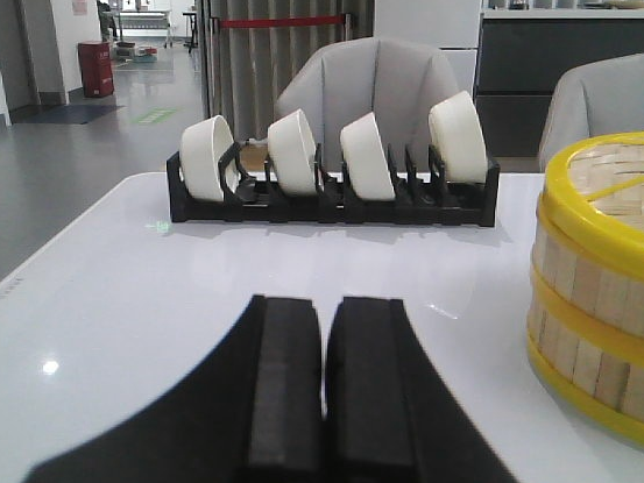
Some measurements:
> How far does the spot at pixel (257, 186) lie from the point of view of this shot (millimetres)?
785 mm from the camera.
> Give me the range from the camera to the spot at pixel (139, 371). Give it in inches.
17.3 in or so.
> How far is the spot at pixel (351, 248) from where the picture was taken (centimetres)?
Its depth is about 64.8 cm.
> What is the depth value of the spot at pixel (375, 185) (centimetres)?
About 69.2 cm.
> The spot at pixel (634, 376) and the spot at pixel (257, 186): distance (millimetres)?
Looks like 536 mm.
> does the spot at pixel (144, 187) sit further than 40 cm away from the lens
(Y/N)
Y
